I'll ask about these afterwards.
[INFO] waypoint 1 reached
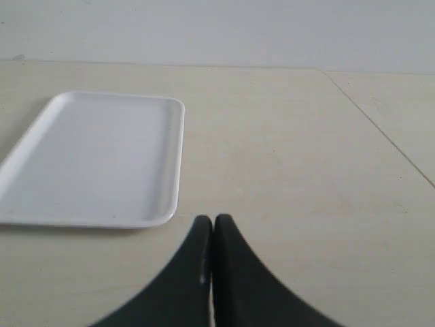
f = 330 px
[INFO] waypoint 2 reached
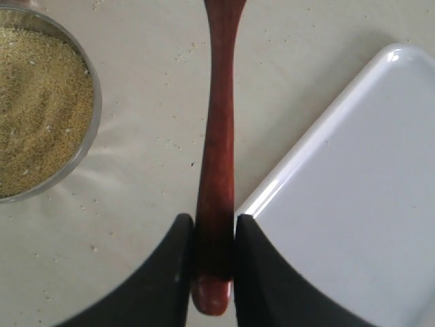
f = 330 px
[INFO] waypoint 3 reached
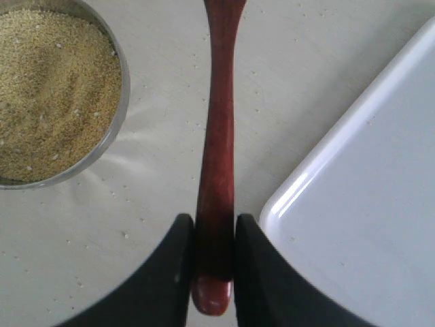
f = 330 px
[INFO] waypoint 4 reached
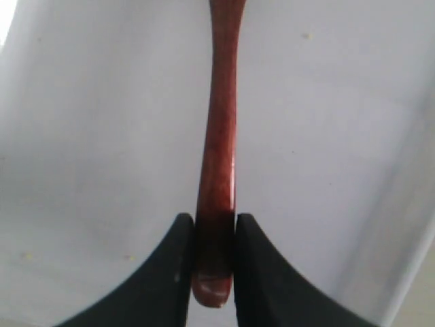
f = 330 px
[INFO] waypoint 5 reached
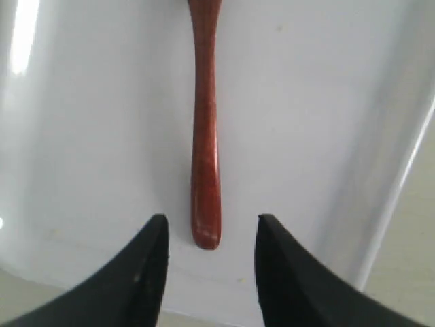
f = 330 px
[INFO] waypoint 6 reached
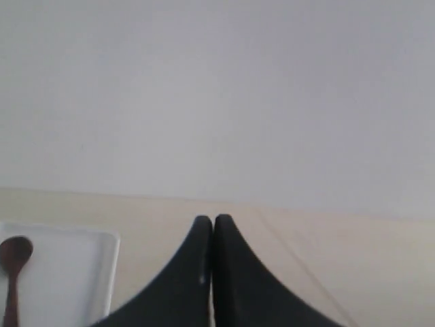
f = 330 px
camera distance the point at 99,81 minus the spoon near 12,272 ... 17.3 centimetres
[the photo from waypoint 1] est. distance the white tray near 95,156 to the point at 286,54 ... 44.4 centimetres
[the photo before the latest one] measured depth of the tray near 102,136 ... 16.6 centimetres
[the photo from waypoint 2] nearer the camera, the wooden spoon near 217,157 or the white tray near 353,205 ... the wooden spoon
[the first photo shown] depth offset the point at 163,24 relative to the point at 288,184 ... 20.4 centimetres
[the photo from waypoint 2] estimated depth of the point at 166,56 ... 31.0 centimetres
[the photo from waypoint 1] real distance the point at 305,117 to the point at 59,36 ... 45.3 centimetres
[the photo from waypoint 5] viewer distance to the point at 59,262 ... 17.5 centimetres
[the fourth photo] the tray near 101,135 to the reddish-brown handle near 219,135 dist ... 5.5 centimetres
